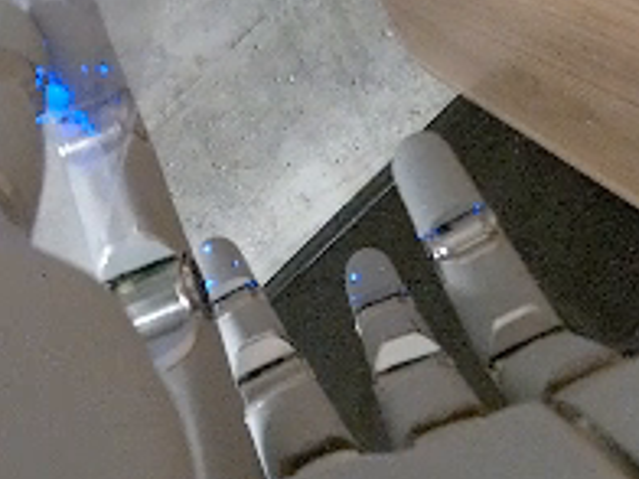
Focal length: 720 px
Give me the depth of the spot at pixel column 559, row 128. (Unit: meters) The spot at pixel column 559, row 128 sits about 0.612 m away.
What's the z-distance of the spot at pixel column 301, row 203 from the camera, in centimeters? It's about 88.8 cm away.
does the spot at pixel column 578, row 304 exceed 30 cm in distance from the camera yes
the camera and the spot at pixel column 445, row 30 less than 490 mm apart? no
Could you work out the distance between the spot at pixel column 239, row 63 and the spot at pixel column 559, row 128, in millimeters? Roughly 342 mm.
